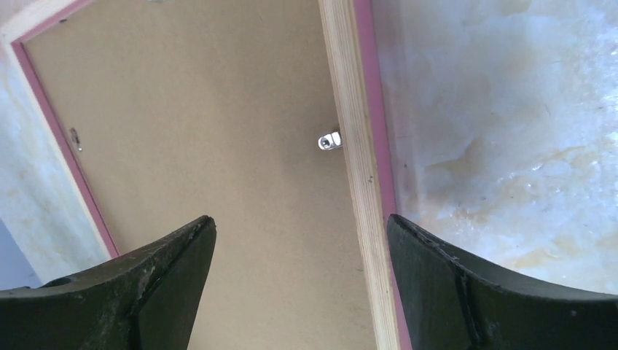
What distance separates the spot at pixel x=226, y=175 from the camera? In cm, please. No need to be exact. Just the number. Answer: 23
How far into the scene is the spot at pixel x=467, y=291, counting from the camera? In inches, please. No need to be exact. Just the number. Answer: 3
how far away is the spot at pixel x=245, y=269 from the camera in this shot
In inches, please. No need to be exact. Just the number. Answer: 10
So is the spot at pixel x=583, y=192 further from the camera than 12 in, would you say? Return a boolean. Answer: False
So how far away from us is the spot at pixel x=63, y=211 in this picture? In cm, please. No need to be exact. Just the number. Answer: 42
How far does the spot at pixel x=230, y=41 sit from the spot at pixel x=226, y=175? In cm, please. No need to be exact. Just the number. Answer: 9
